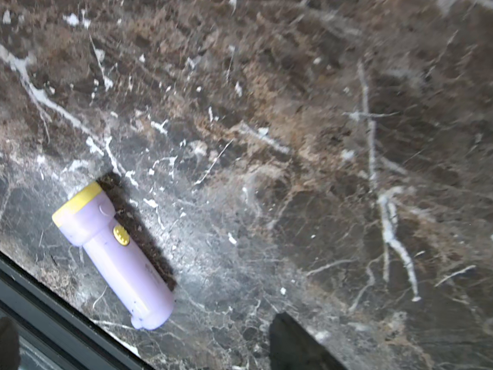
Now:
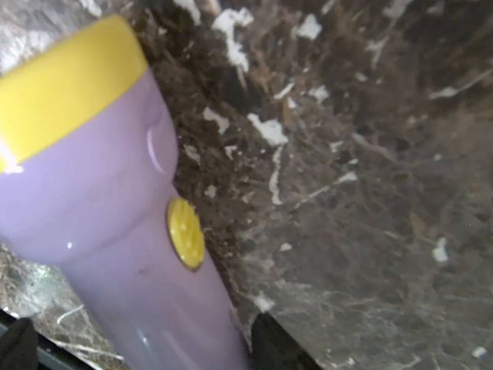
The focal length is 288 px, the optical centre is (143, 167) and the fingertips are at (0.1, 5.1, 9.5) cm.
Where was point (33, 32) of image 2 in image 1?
[76, 186]
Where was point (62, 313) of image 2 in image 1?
[94, 300]
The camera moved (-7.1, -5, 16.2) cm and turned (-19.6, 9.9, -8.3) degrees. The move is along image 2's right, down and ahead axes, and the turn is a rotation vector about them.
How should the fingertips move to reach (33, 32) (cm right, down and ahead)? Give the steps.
Match in image 1: (76, 186)
Lens distortion: small, but non-square pixels can throw off triangulation
Estimated depth ≈ 7.7 cm
Right of the camera ≈ -3.0 cm
Down from the camera ≈ -3.4 cm
Offset = (right, down, depth) - fingertips = (-3.0, -3.4, 7.7) - (0.1, 5.1, 9.5) = (-3.1, -8.5, -1.8) cm
Between the fingers? no
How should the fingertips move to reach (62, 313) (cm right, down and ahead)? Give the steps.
Match in image 1: (94, 300)
Lens distortion: small
Corrected for the turn = (94, 300) rotated by (19.6, -9.9, 8.3) degrees = (36, 185)
Parallax in y = 185 - 313 = -128 px
Pixels from centre = 185 - 167 = 18 px
Depth = (focal length × move down - pixels from centre × move ahead) / parallax = (288 × (-5) - 18 × 16.2) / (-128) = (-1440 - 291.6) / (-128) = -1731.6 / (-128) = 13.5 cm
Right of the camera ≈ -3.8 cm
Down from the camera ≈ 6.4 cm
Offset = (right, down, depth) - fingertips = (-3.8, 6.4, 13.5) - (0.1, 5.1, 9.5) = (-3.9, 1.3, 4.0) cm
Between the fingers? no
